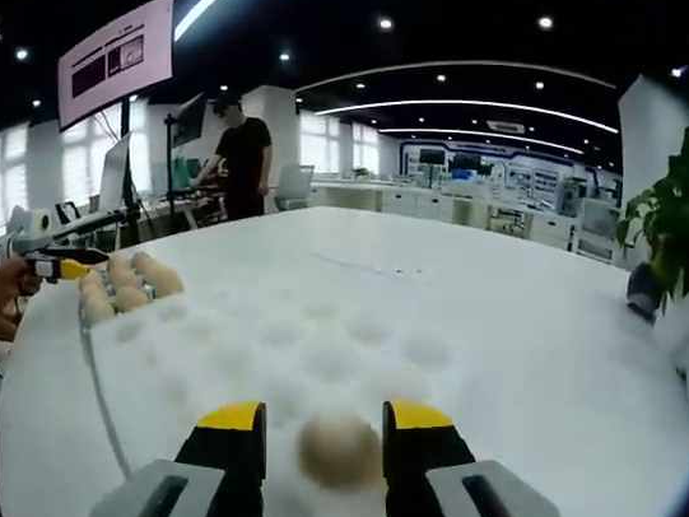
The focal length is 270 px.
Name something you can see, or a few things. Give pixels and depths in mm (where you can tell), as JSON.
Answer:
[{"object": "white tray", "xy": [334, 332], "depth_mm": 224}, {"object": "single egg", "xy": [339, 450]}]

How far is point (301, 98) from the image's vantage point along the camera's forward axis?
4751 millimetres

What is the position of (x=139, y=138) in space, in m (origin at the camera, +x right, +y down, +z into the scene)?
(-3.213, -2.034, 3.065)

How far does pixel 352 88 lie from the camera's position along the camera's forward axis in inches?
175.49

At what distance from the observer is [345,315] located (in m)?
0.255

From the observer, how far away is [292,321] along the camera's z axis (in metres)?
0.239

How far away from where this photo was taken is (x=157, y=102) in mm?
3126

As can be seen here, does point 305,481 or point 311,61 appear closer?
point 305,481

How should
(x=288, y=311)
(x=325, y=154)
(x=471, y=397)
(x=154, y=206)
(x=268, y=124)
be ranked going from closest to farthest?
(x=471, y=397)
(x=288, y=311)
(x=154, y=206)
(x=268, y=124)
(x=325, y=154)

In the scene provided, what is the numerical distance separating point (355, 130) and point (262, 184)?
15.983ft

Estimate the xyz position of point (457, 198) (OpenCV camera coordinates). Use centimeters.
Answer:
(114.6, -62.0, 250.5)

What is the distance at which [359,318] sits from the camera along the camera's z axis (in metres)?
0.250

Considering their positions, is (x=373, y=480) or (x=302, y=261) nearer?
(x=373, y=480)

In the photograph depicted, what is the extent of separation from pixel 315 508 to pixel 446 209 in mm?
2689

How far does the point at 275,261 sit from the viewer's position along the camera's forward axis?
48.5 cm

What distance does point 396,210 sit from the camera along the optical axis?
9.186 feet

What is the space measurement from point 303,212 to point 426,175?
5186 mm

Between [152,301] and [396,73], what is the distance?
15.899 ft
